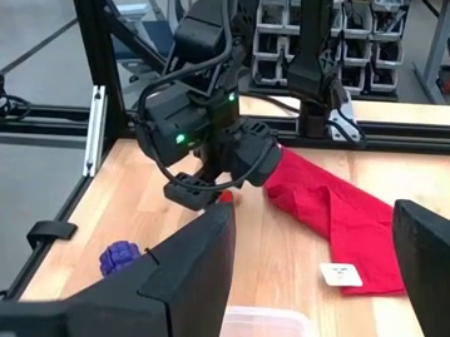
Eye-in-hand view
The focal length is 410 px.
Q: How far do I shift left or right to line up with the white label seen at (340, 273)? (in cm) Number only. Use signs: + is right.
A: 7.2
Q: The white label seen at (340, 273): how far in front of the fingers, along the direction the hand points? (in cm) Number only.
A: 32.2
